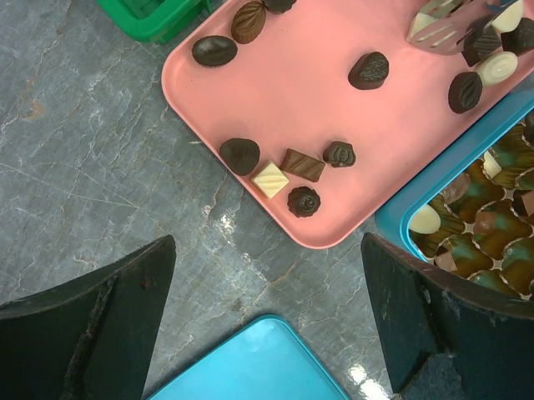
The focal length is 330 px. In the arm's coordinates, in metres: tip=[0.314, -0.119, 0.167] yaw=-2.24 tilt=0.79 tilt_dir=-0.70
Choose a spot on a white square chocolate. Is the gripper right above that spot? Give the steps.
White square chocolate: at (271, 179)
Going straight down, the gripper lands at: (264, 207)
Gap right in the image ≈ 0.006 m
Gap up in the image ≈ 0.024 m
Image right, in the arm's axes = (cos(yaw), sin(yaw)) = (cos(-2.24), sin(-2.24)) = (-0.620, -0.784)
Image up, in the arm's axes = (-sin(yaw), cos(yaw)) = (0.784, -0.620)
Move = gap right × image right + gap up × image up = 0.006 × (-0.620, -0.784) + 0.024 × (0.784, -0.620) = (0.015, -0.020) m
Target = tip + move = (0.314, -0.119) + (0.015, -0.020) = (0.329, -0.139) m
Distance to move = √(0.015² + (-0.020)²) = 0.025 m
Lined up (within 0.02 m)? 0.025 ≥ 0.02, so no
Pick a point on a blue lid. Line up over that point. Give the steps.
Blue lid: at (264, 362)
Going straight down, the gripper lands at: (264, 207)
Gap right in the image ≈ -0.001 m
Gap up in the image ≈ -0.157 m
Image right, in the arm's axes = (cos(yaw), sin(yaw)) = (cos(-2.24), sin(-2.24)) = (-0.620, -0.784)
Image up, in the arm's axes = (-sin(yaw), cos(yaw)) = (0.784, -0.620)
Move = gap right × image right + gap up × image up = -0.001 × (-0.620, -0.784) + (-0.157) × (0.784, -0.620) = (-0.122, 0.098) m
Target = tip + move = (0.314, -0.119) + (-0.122, 0.098) = (0.192, -0.021) m
Distance to move = √((-0.122)² + 0.098²) = 0.156 m
Already lined up (within 0.02 m)? 0.156 ≥ 0.02, so no
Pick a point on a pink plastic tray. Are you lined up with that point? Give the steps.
Pink plastic tray: at (284, 95)
Going straight down, the gripper lands at: (264, 207)
Gap right in the image ≈ 0.019 m
Gap up in the image ≈ 0.099 m
Image right, in the arm's axes = (cos(yaw), sin(yaw)) = (cos(-2.24), sin(-2.24)) = (-0.620, -0.784)
Image up, in the arm's axes = (-sin(yaw), cos(yaw)) = (0.784, -0.620)
Move = gap right × image right + gap up × image up = 0.019 × (-0.620, -0.784) + 0.099 × (0.784, -0.620) = (0.066, -0.076) m
Target = tip + move = (0.314, -0.119) + (0.066, -0.076) = (0.380, -0.195) m
Distance to move = √(0.066² + (-0.076)²) = 0.101 m
Lined up (within 0.02 m)? 0.101 ≥ 0.02, so no
